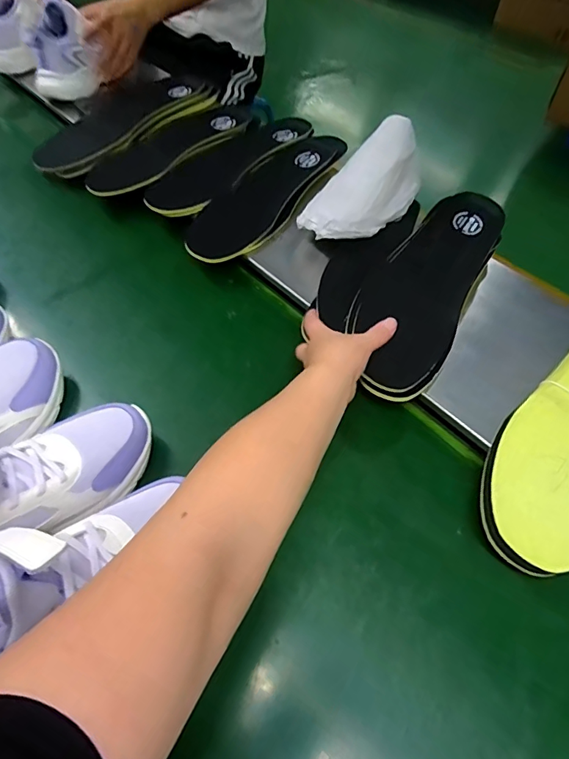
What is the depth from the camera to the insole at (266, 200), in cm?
65.7
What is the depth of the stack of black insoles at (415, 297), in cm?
50.7
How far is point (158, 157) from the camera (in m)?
0.70
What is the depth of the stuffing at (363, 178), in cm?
58.0
